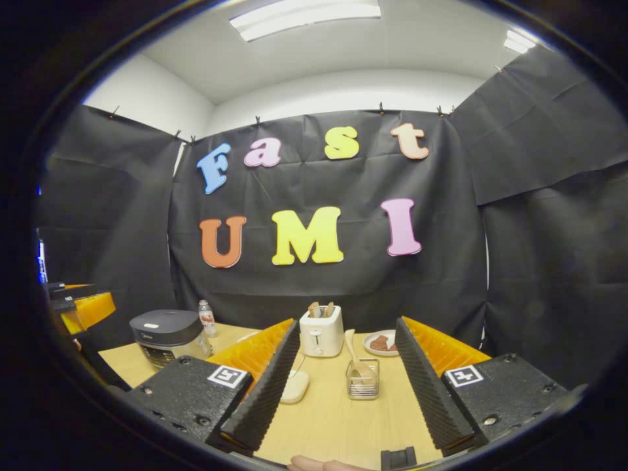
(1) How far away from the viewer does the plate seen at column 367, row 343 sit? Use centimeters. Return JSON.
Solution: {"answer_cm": 66.5}
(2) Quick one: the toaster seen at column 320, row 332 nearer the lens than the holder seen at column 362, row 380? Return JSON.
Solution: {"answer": false}
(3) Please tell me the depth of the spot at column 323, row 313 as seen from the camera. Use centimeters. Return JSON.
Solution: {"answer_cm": 77.8}
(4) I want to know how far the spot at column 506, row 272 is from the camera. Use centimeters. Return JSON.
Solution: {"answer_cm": 63.2}
